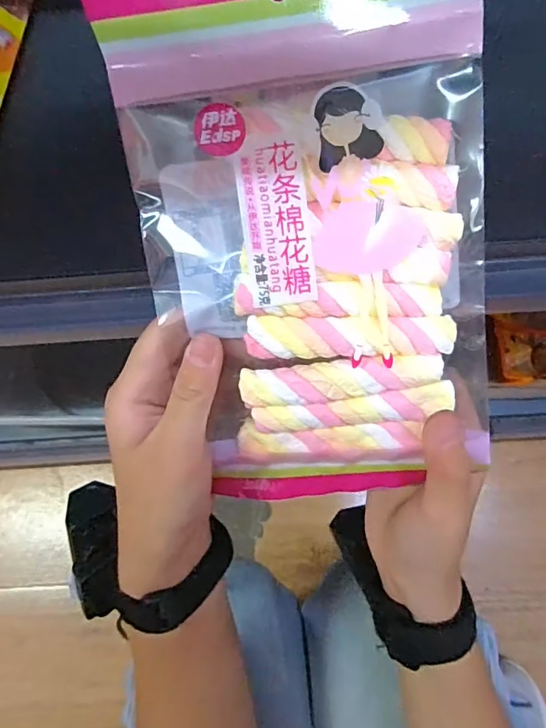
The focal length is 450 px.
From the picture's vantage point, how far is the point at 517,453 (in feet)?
2.320

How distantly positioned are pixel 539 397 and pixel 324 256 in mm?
530

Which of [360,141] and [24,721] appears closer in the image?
[360,141]

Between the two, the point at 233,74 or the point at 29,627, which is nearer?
the point at 233,74

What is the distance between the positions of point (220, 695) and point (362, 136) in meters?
0.317

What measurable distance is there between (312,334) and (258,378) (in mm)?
33

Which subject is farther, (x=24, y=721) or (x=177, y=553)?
(x=24, y=721)

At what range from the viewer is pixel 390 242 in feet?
0.565

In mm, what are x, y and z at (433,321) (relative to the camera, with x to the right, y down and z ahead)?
(70, -20, 191)

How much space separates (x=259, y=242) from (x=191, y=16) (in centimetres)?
8.5

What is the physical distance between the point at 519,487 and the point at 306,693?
0.461 metres

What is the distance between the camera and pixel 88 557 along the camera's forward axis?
26.8cm

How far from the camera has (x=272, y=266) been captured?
0.176m

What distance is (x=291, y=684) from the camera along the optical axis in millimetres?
407

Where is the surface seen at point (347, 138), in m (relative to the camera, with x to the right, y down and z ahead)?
(0.028, -0.086, 0.159)

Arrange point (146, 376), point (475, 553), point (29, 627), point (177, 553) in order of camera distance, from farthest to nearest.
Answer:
point (29, 627), point (475, 553), point (177, 553), point (146, 376)

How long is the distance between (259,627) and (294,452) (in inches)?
9.60

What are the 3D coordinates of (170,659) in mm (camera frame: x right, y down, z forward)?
(-56, 161, 289)

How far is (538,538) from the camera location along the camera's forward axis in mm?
688

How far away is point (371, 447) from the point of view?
0.220 m

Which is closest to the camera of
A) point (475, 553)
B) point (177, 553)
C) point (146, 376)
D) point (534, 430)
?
point (146, 376)

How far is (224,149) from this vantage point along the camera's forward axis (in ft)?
0.541

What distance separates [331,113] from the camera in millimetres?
156
